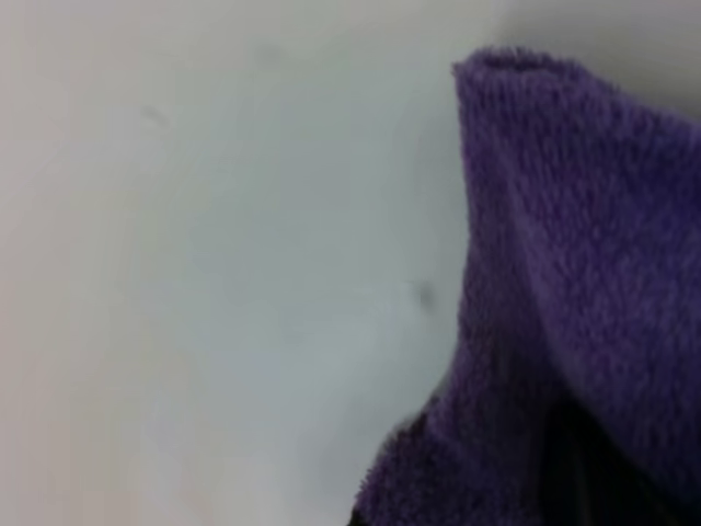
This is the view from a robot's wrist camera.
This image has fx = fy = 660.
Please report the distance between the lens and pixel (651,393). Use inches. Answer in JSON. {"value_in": 5}
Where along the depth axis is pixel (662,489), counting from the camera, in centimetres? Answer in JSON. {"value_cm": 11}
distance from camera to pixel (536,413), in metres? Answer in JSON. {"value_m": 0.13}
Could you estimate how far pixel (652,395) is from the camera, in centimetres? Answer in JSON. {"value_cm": 12}
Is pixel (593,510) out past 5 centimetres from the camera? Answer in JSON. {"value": true}
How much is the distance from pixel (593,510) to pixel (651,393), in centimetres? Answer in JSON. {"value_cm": 4}
